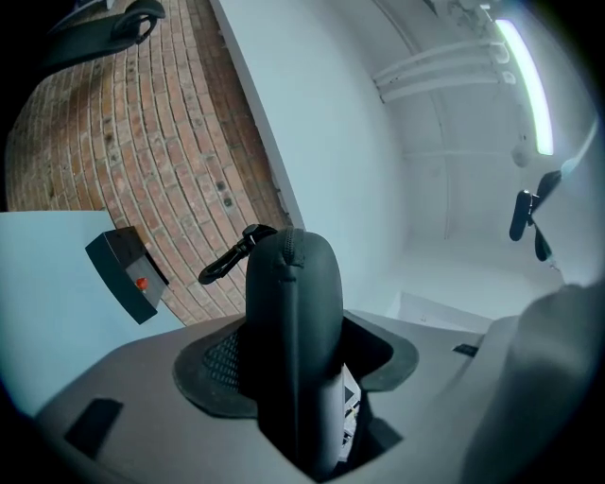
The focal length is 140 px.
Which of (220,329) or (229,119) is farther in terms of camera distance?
(229,119)

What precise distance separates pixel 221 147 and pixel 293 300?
67.1cm

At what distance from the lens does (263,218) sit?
64.5cm

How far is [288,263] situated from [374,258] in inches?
47.86

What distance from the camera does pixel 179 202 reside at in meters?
0.431

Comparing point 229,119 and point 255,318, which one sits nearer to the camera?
point 255,318

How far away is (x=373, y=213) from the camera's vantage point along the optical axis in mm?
1001

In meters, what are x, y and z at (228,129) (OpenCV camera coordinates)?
(-0.309, -0.481, 0.484)

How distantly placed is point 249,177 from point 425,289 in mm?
1759

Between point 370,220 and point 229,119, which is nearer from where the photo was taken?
point 229,119

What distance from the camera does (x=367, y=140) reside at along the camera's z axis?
33.99 inches

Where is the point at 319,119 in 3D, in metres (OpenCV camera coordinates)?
(0.097, -0.622, 0.595)

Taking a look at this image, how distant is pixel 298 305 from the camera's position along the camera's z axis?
0.074 m

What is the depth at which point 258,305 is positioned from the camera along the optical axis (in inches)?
3.12

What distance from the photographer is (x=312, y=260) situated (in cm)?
8.4

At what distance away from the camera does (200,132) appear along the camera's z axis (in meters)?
0.424

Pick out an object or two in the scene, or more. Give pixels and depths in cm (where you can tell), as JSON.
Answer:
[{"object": "black clip", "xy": [227, 261]}, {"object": "case", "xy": [293, 303], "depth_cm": 7.4}]

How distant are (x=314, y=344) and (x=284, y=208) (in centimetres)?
66.5
